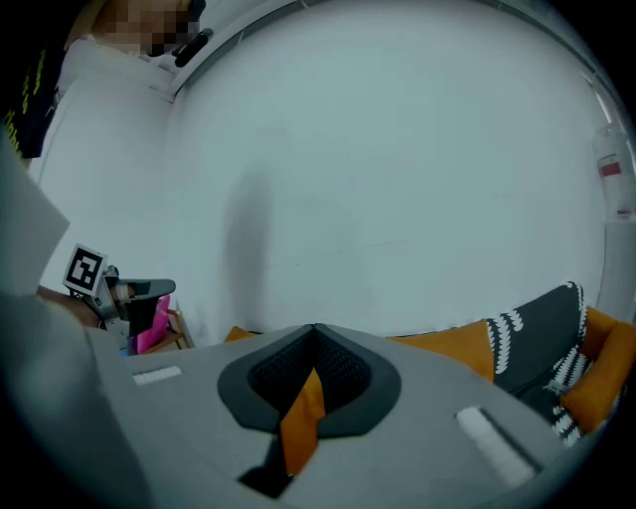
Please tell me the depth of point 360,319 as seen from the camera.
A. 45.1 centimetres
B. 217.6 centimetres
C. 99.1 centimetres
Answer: A. 45.1 centimetres
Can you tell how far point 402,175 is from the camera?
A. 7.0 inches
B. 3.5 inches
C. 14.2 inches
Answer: C. 14.2 inches
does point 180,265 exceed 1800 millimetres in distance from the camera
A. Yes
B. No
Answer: B. No
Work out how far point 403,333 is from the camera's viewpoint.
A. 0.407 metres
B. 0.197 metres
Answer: A. 0.407 metres
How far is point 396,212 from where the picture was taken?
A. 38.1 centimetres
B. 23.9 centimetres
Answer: A. 38.1 centimetres
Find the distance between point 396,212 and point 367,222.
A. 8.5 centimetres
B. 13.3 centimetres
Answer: A. 8.5 centimetres
